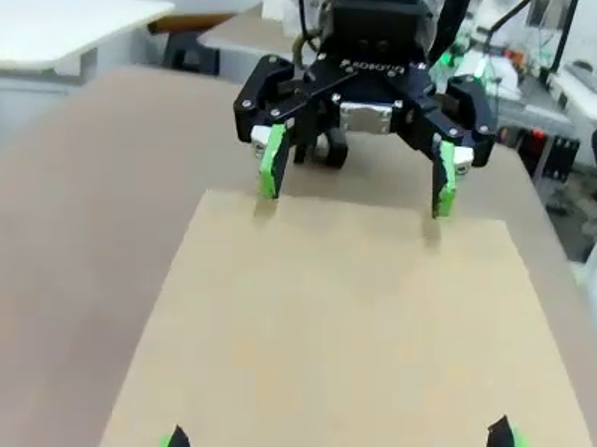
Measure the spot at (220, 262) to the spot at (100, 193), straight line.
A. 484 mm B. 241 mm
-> B
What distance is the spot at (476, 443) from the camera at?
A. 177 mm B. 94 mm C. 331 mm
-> A
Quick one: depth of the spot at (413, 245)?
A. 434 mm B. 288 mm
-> B
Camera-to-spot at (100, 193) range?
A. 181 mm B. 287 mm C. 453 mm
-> C
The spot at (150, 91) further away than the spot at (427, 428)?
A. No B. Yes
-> B
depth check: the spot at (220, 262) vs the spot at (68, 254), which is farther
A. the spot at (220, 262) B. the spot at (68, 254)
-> B
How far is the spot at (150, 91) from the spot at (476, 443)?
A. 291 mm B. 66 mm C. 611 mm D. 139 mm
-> C
